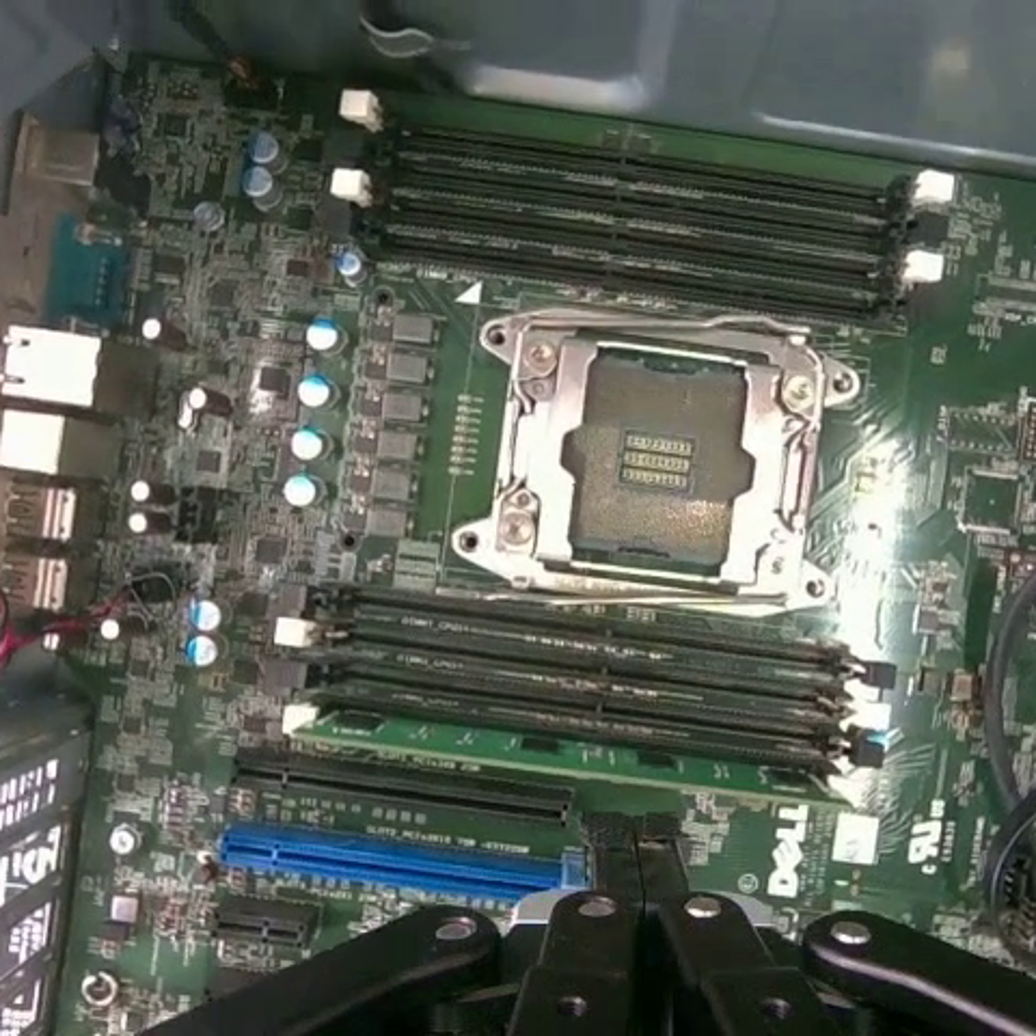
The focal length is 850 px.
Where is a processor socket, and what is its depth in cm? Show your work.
Pixel: (657, 469)
Endpoints: (503, 442), (815, 470)
Apparent size = √((815 − 503)² + (470 − 442)²) = 313 px
Actual size ≈ 8.3 cm
Depth = focal length × actual size / apparent size = 850 × 8.3 / 313 = 22.5 cm
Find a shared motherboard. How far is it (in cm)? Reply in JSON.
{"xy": [588, 465], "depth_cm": 22.7}
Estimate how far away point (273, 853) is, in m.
0.22
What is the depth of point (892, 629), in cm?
23.2
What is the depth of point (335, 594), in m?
0.22
